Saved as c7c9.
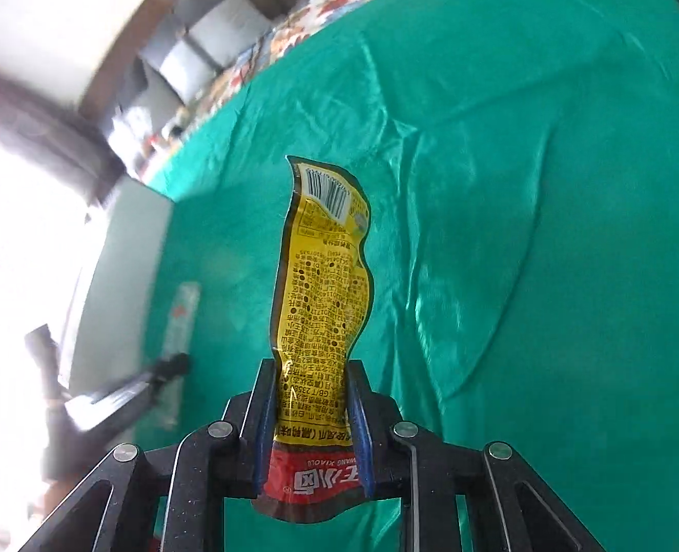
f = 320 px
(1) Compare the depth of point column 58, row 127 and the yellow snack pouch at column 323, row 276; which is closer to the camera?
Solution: the yellow snack pouch at column 323, row 276
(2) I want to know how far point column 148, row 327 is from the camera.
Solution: 368 millimetres
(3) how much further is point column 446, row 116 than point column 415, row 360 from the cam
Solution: 47 millimetres
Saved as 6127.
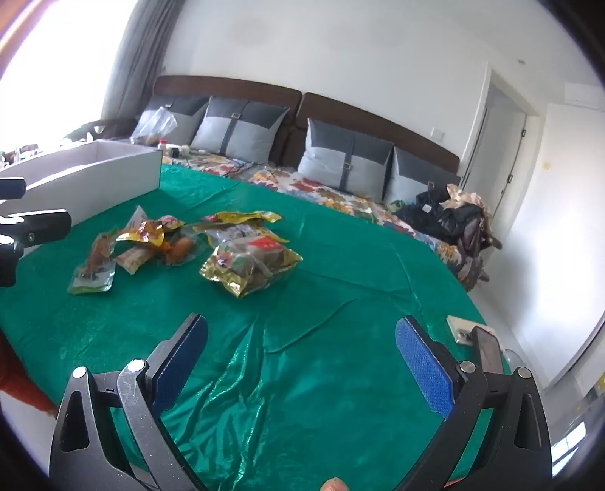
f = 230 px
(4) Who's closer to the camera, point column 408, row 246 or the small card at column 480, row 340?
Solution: the small card at column 480, row 340
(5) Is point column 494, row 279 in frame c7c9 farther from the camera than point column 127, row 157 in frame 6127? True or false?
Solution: false
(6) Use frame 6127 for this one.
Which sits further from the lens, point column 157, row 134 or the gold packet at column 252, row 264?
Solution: point column 157, row 134
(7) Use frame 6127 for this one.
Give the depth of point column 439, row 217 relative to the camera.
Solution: 1194 millimetres
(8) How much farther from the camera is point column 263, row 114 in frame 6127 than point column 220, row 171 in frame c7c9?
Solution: 893 millimetres
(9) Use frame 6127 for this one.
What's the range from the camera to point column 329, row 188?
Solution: 1357 millimetres
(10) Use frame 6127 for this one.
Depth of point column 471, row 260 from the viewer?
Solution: 1064 millimetres
